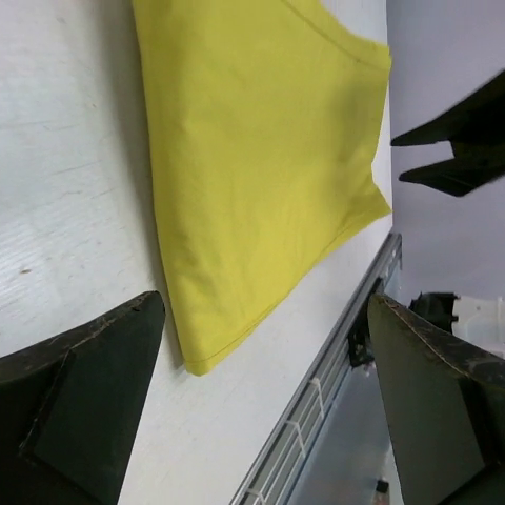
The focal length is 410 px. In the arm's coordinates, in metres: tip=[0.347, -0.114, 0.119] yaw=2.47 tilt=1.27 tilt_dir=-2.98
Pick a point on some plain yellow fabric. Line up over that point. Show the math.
Plain yellow fabric: at (264, 95)
Going straight down, the gripper lands at: (60, 281)
Offset right in the image ~ 0.127 m
Offset up in the image ~ 0.113 m
Image right, in the arm's axes = (cos(yaw), sin(yaw)) = (cos(2.47), sin(2.47)) = (-0.783, 0.622)
Image up, in the arm's axes = (-sin(yaw), cos(yaw)) = (-0.622, -0.783)
Move = offset right * image right + offset up * image up = 0.127 * (-0.783, 0.622) + 0.113 * (-0.622, -0.783) = (-0.170, -0.009) m
Target = tip + move = (0.347, -0.114) + (-0.170, -0.009) = (0.177, -0.123) m
Distance to move = sqrt((-0.170)**2 + (-0.009)**2) = 0.170 m
Lined up before moving (within 0.02 m)? 0.170 >= 0.02, so no
